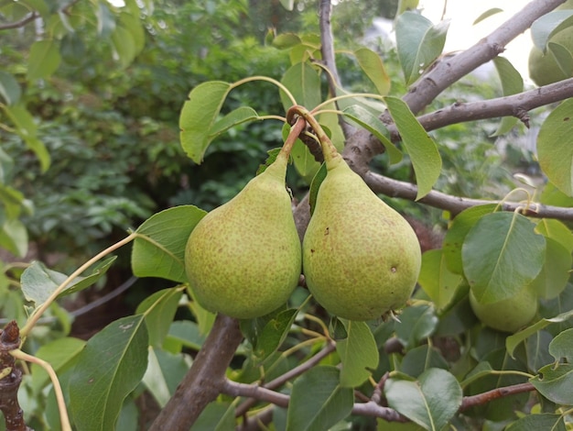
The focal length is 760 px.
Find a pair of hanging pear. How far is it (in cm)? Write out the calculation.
Position in the image: (328, 258)
Endpoints: (187, 250), (417, 245)
Span in pixels = √((417 - 187)² + (250 - 245)²) = 230 px
Real span ≈ 12.1 cm
Depth = focal length · real span / span in pixels = 760 · 12.1 / 230 = 40.0 cm
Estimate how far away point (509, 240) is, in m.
0.494
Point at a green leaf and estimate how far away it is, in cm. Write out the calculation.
Position in the image: (416, 146)
Endpoints: (395, 97), (433, 185)
Span in pixels = √((433 - 395)² + (185 - 97)²) = 96 px
Real span ≈ 5.6 cm
Depth = focal length · real span / span in pixels = 760 · 5.6 / 96 = 44.3 cm
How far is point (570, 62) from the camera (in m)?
0.515
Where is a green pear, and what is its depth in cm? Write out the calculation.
Position in the image: (247, 248)
Endpoints: (223, 313), (286, 153)
Span in pixels = √((286 - 223)² + (313 - 153)²) = 172 px
Real span ≈ 9.1 cm
Depth = focal length · real span / span in pixels = 760 · 9.1 / 172 = 40.2 cm
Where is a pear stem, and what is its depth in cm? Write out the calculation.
Position in the image: (319, 133)
Endpoints: (294, 105), (338, 162)
Span in pixels = √((338 - 294)² + (162 - 105)²) = 72 px
Real span ≈ 4.1 cm
Depth = focal length · real span / span in pixels = 760 · 4.1 / 72 = 43.3 cm
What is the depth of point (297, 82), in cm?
60.8
